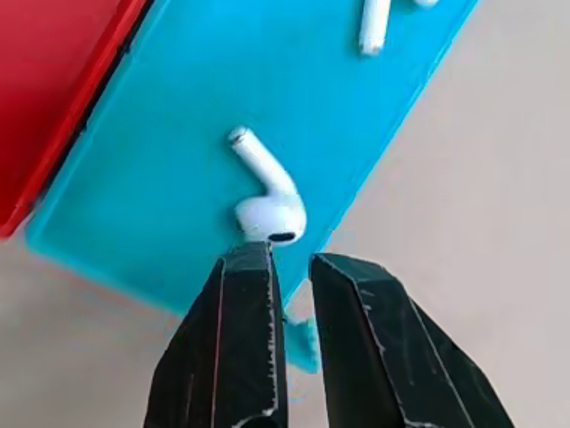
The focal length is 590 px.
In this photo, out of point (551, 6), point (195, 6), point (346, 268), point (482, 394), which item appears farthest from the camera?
point (551, 6)

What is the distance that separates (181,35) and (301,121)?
35 mm

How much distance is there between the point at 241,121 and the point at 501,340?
0.11m

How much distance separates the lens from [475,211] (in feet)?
0.55

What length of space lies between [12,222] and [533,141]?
136 mm

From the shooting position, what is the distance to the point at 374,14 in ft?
0.46

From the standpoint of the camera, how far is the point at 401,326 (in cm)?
7.3

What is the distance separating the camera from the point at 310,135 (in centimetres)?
14.7

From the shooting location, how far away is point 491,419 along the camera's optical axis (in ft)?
0.21

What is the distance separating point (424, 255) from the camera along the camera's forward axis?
16.5cm

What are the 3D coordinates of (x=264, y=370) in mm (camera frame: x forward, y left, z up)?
(65, 2, -17)

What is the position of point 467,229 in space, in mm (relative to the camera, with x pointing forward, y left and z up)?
(168, -51, -4)

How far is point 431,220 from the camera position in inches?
6.40

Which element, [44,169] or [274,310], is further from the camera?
[44,169]

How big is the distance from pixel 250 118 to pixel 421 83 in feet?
0.15

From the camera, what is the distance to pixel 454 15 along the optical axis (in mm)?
150

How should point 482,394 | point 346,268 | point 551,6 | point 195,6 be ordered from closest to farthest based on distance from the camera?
1. point 482,394
2. point 346,268
3. point 195,6
4. point 551,6

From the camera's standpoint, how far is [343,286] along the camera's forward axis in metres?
0.08

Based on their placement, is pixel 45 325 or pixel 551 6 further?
pixel 551 6

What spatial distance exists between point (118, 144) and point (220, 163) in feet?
0.08

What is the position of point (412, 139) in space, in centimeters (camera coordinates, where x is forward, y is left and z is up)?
(15.5, -3.3, 1.9)

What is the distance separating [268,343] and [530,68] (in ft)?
0.41

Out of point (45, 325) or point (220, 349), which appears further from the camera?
point (45, 325)
